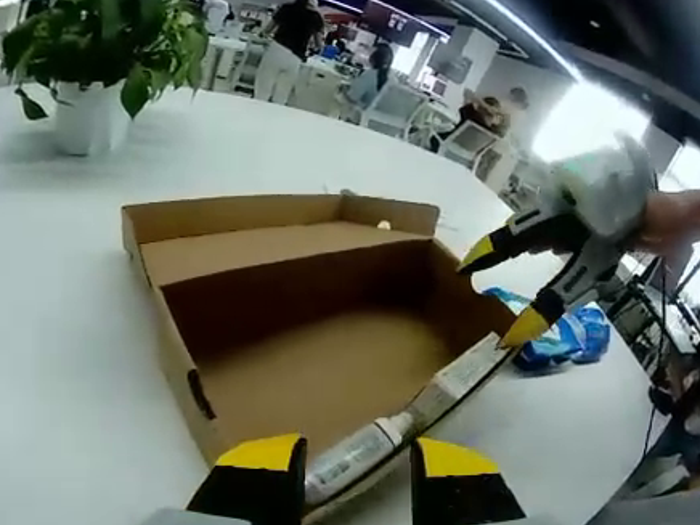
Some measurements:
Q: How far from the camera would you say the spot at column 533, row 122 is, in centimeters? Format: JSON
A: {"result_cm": 434.1}
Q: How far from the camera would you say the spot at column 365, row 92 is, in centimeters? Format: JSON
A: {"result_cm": 244.2}
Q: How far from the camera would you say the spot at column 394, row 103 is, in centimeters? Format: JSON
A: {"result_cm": 247.2}
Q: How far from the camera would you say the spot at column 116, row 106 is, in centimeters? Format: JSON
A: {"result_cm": 38.8}
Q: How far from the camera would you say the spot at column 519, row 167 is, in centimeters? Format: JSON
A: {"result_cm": 391.2}
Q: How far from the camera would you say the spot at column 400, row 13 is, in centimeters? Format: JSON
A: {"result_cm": 251.0}
